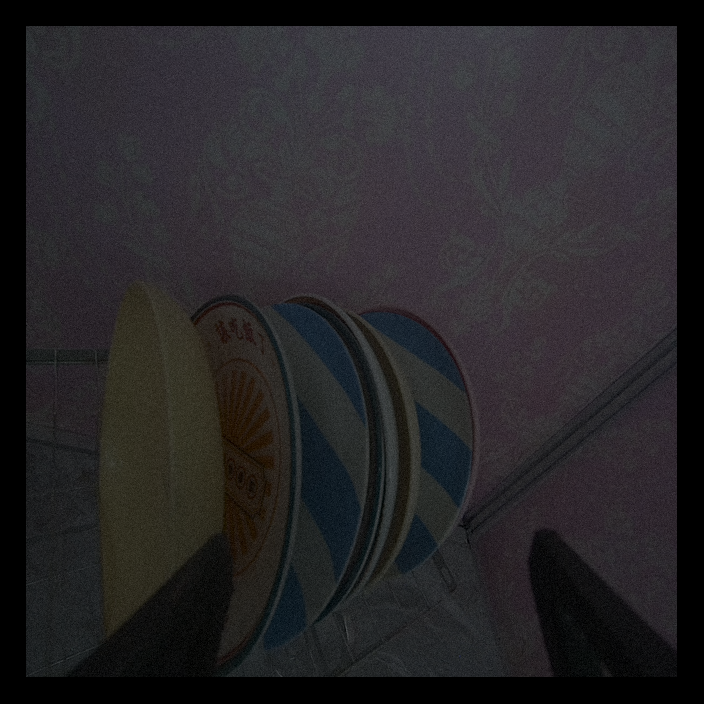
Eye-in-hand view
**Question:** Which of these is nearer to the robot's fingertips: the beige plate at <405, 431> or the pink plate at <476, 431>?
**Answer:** the beige plate

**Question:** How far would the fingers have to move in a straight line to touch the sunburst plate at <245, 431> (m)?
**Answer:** 0.152m

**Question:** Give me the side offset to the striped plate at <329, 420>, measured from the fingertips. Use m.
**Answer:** left: 0.027m

